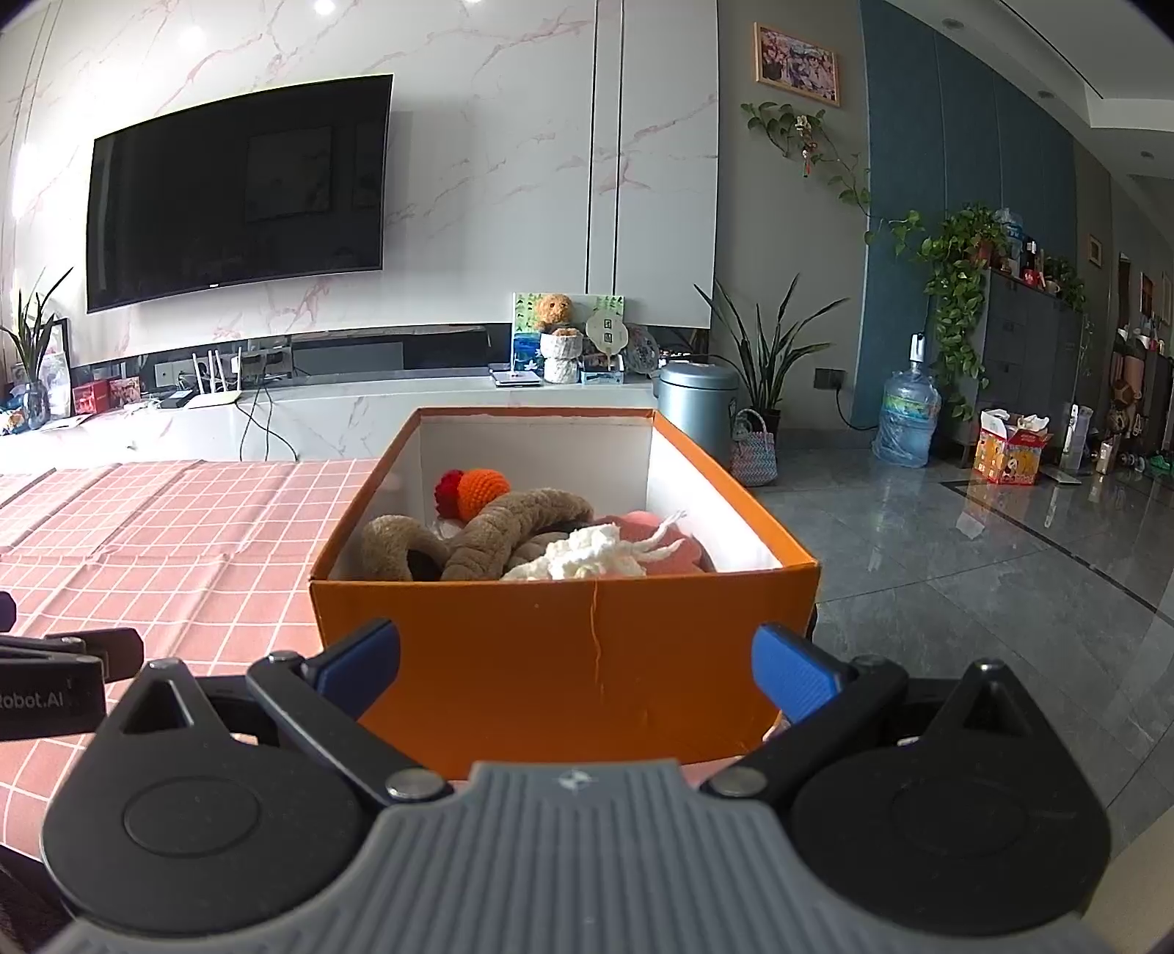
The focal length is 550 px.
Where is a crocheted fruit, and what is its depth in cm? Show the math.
Location: (446, 488)
Edges: (444, 518), (450, 470)
Span in the image = sqrt((450 - 444)**2 + (518 - 470)**2) = 48 px
Physical span ~ 3.3 cm
Distance = focal length * physical span / span in the image = 550 * 3.3 / 48 = 37.8 cm
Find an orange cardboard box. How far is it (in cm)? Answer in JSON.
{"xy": [569, 671], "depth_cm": 20.5}
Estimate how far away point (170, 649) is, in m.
0.272
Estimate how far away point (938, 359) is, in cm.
202.4
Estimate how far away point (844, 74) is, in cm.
161.7
